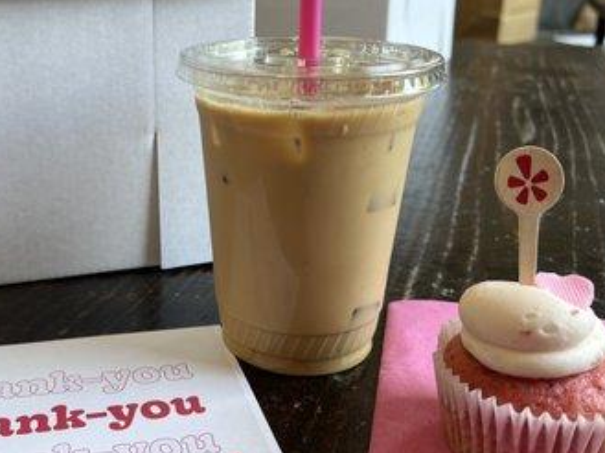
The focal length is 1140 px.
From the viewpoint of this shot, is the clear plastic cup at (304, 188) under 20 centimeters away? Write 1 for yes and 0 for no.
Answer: 0
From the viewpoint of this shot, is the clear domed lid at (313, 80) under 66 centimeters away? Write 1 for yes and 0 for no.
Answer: 1
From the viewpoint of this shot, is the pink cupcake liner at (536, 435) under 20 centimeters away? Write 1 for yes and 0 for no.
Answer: 0
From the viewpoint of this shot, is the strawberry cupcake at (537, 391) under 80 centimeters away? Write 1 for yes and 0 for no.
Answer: 1
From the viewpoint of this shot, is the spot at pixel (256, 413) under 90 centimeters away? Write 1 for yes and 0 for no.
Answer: 1
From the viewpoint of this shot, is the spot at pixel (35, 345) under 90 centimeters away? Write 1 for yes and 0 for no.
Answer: 1
